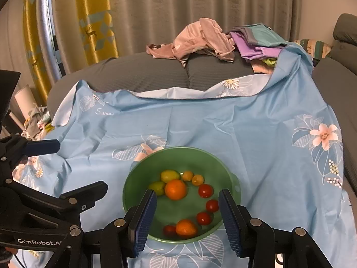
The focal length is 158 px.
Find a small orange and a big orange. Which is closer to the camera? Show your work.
Small orange: pixel (186, 227), depth ≈ 26.9 cm
Big orange: pixel (175, 189), depth ≈ 31.9 cm
Compare the depths: 26.9 < 31.9
Closer: small orange
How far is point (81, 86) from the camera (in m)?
0.538
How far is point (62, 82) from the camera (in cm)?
57.1
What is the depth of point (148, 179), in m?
0.350
